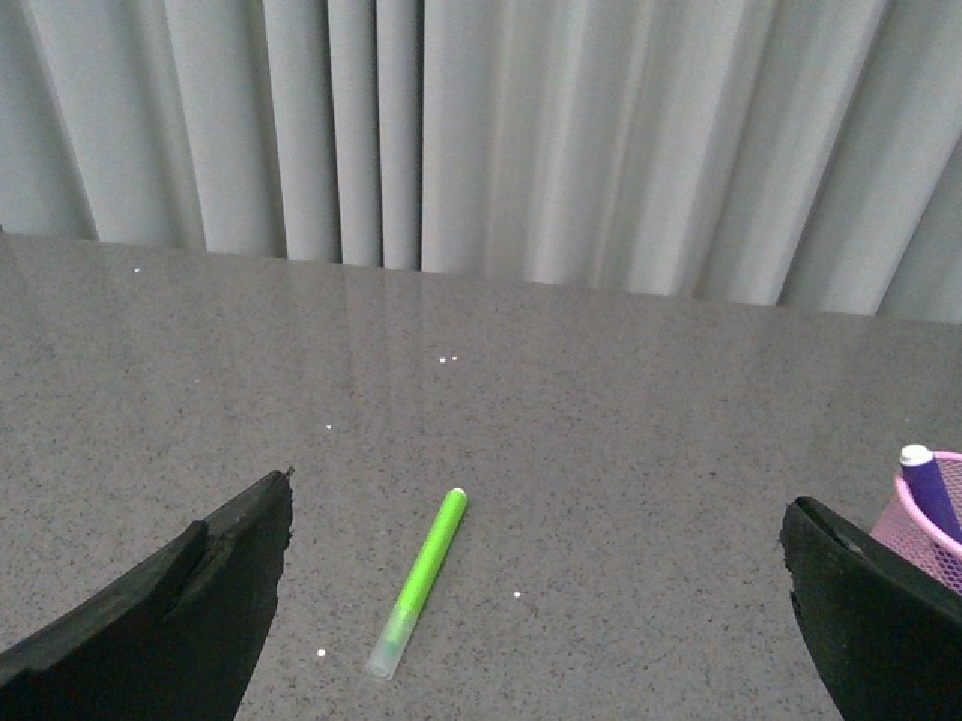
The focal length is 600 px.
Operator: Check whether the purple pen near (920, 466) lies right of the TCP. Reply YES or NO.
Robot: YES
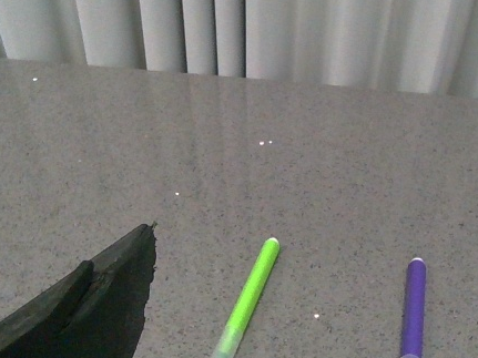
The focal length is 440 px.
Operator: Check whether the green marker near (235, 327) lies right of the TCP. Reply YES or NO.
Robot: NO
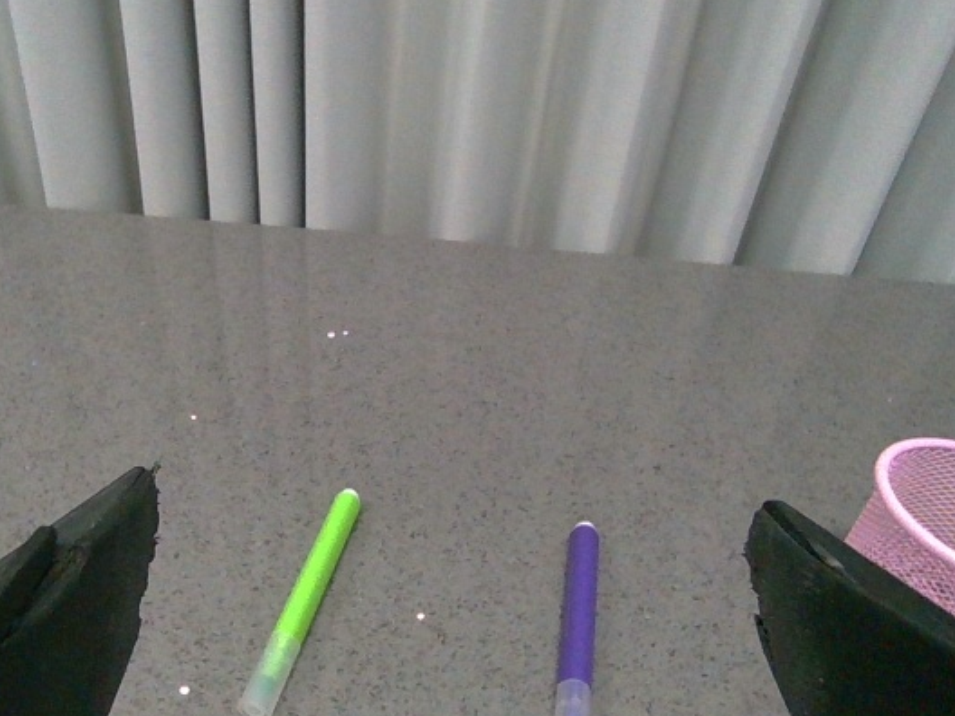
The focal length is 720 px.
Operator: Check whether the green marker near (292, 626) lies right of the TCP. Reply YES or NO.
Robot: NO
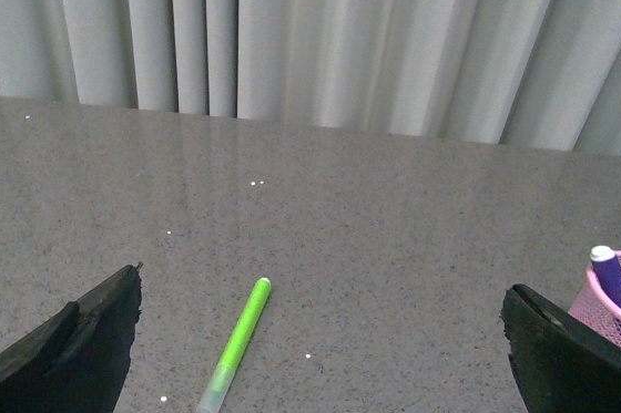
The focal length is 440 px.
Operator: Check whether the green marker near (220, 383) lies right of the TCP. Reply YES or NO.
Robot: NO
